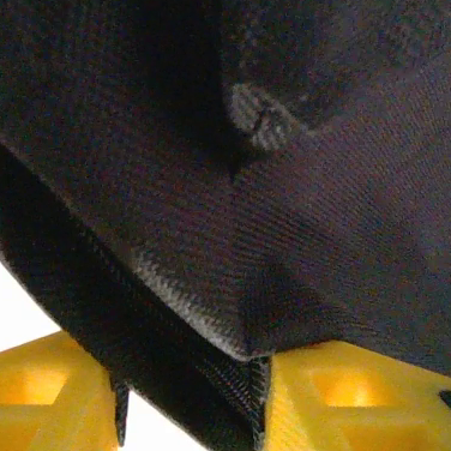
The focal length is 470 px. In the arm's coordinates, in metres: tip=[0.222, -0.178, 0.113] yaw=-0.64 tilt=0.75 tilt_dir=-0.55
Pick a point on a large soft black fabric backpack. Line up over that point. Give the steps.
Large soft black fabric backpack: at (235, 113)
Where the gripper would land: (190, 340)
Gap right in the image ≈ 0.003 m
Gap up in the image ≈ 0.047 m
Image right, in the arm's axes = (cos(yaw), sin(yaw)) = (cos(-0.64), sin(-0.64)) = (0.802, -0.597)
Image up, in the arm's axes = (-sin(yaw), cos(yaw)) = (0.597, 0.802)
Move = gap right * image right + gap up * image up = 0.003 * (0.802, -0.597) + 0.047 * (0.597, 0.802) = (0.030, 0.036) m
New position = tip + move = (0.222, -0.178) + (0.030, 0.036) = (0.252, -0.142) m
Distance to move = sqrt(0.030^2 + 0.036^2) = 0.047 m
Lined up before moving (within 0.02 m)? 0.047 >= 0.02, so no
